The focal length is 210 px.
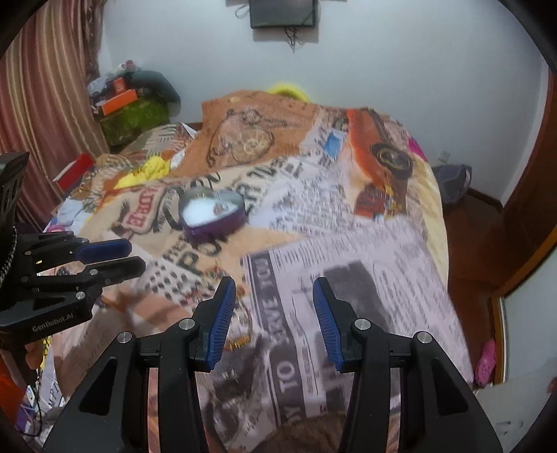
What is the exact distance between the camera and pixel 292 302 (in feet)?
0.73

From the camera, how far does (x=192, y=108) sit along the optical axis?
58.17 inches

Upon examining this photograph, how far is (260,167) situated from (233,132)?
28.1 cm

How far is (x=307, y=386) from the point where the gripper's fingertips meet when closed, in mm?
105

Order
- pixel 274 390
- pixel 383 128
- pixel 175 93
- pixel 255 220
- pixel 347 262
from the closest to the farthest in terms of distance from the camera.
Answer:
pixel 274 390, pixel 347 262, pixel 255 220, pixel 383 128, pixel 175 93

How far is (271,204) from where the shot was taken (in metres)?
0.34

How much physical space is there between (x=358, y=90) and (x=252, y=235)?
132.7cm

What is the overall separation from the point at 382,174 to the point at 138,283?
2.020 feet

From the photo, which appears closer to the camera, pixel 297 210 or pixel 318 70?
pixel 297 210

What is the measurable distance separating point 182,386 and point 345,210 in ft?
1.04

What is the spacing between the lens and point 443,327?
0.17 metres

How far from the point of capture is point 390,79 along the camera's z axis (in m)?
0.95

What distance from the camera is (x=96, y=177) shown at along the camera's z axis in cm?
72.8

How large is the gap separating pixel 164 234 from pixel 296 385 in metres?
0.29

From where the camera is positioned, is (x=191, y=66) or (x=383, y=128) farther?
(x=191, y=66)

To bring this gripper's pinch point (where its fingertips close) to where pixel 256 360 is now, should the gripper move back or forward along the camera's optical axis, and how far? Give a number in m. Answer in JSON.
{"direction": "forward", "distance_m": 0.030}

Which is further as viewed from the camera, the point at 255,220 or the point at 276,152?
the point at 276,152

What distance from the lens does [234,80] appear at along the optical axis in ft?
4.06

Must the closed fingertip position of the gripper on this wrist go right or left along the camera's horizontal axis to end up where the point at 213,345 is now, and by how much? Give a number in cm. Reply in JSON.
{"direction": "left", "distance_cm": 2.3}

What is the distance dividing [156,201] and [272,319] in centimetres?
30.5

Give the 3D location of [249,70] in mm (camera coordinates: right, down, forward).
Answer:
(-155, -1084, 1161)

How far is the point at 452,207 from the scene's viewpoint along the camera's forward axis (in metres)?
1.05

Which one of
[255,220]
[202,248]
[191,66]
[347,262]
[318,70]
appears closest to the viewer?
[347,262]

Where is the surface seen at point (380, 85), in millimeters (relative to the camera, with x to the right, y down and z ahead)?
(685, -908, 1002)

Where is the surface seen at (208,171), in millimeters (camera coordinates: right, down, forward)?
(-184, -169, 587)

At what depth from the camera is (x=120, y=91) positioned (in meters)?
0.99

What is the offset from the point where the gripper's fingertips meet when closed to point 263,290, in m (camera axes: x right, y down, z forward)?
(-0.011, 0.030, 0.103)
